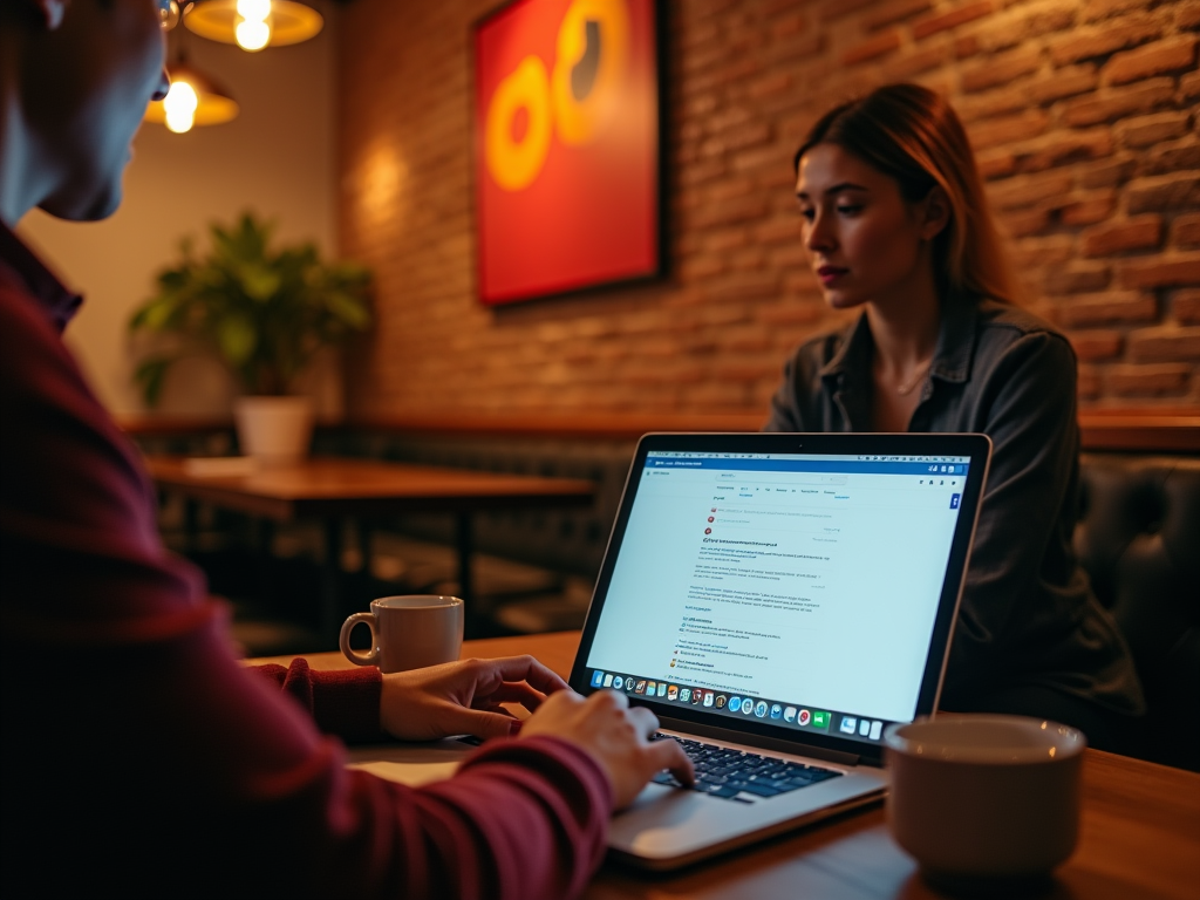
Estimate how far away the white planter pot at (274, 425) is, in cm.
452.3
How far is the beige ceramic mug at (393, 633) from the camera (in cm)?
102.9
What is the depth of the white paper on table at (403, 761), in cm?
84.5
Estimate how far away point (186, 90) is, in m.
3.860
